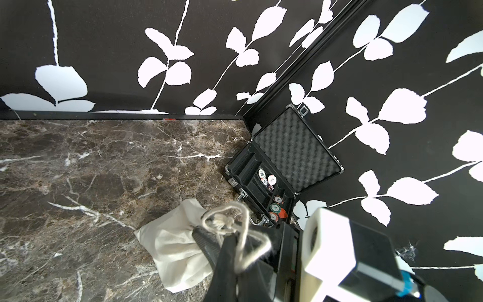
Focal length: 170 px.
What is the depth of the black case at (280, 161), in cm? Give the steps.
Physical size ≈ 30.3 cm
Edges: (255, 134), (306, 189)
Size in pixels = √((306 − 255)² + (189 − 134)²) = 75 px
Distance = focal length × physical size / size in pixels = 170 × 30.3 / 75 = 68.7 cm
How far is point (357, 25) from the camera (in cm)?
55.9
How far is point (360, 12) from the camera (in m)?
0.549
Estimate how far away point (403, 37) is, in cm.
49.0
